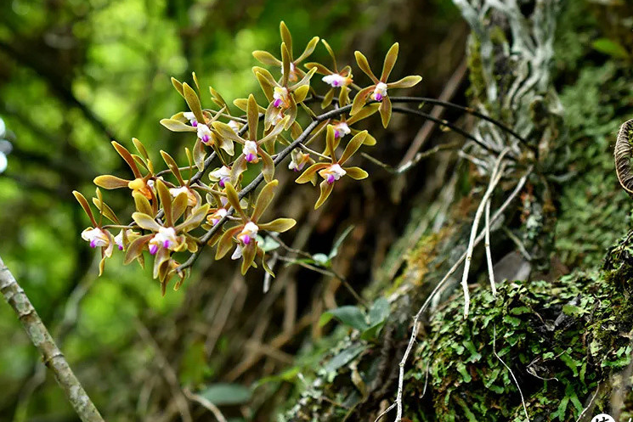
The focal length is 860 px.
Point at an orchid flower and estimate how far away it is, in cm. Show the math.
Position in the image: (166, 230)
Endpoints: (154, 277), (183, 193)
Apparent span = √((183 − 154)² + (277 − 193)²) = 89 px
Physical span ≈ 2.9 cm
Depth = focal length × physical span ÷ apparent span = 860 × 2.9 ÷ 89 = 28.0 cm
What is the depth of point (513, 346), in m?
0.309
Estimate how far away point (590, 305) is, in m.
0.301
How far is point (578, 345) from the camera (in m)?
0.298
